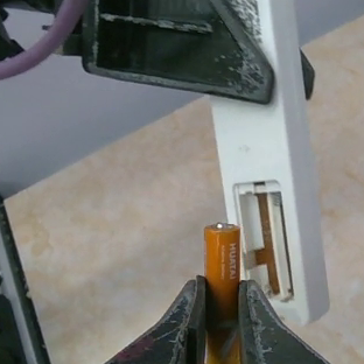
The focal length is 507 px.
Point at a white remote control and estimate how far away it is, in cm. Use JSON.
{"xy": [270, 126], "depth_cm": 19.3}
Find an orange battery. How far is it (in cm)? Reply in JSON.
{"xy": [222, 260], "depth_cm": 14.2}
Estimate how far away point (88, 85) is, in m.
0.695
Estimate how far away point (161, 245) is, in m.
0.589
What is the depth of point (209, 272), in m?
0.144
